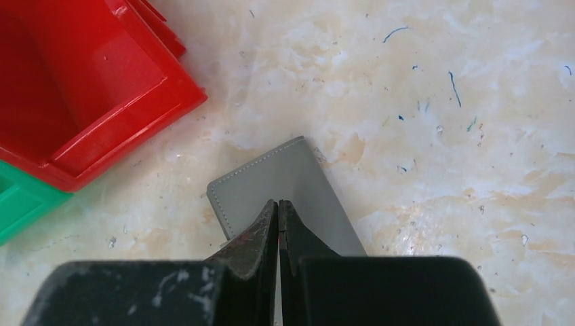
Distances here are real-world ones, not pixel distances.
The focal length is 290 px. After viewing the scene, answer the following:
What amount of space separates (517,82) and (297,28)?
0.149m

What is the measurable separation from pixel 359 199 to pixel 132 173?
173 mm

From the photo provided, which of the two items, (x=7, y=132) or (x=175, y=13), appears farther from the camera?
(x=175, y=13)

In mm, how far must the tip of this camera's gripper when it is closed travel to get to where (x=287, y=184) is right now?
44

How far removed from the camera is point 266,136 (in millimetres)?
211

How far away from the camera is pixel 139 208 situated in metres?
0.225

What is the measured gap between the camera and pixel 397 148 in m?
0.195

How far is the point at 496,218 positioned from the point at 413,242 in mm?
53

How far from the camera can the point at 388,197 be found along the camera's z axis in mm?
194

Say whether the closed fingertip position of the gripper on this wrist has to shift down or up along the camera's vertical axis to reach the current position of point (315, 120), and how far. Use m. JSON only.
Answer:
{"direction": "up", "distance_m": 0.051}

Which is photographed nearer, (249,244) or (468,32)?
(249,244)

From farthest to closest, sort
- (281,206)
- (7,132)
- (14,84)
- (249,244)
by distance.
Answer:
(14,84) > (7,132) > (281,206) > (249,244)

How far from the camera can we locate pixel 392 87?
0.197 meters

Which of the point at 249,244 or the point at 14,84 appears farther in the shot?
the point at 14,84

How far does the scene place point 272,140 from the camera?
210 mm

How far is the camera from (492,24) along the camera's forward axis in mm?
189

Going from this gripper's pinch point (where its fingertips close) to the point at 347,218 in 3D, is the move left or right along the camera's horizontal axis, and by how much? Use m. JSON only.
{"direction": "right", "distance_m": 0.043}

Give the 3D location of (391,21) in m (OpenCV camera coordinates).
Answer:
(0.071, -0.098, 0.200)

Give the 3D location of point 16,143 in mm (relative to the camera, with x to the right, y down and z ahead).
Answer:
(-164, -13, 175)

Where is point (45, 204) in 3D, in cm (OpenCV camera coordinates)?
(-16.7, 2.8, 20.0)

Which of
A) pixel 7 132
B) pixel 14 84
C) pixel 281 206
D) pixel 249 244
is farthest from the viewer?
pixel 14 84

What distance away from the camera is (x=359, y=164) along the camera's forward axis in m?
0.199

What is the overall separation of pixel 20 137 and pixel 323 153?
192mm

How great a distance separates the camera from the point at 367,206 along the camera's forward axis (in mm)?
196

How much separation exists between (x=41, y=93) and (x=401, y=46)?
266mm

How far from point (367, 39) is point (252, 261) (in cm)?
18.1

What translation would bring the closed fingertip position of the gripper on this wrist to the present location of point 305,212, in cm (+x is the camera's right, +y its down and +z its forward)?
(1.5, 1.0, 4.0)
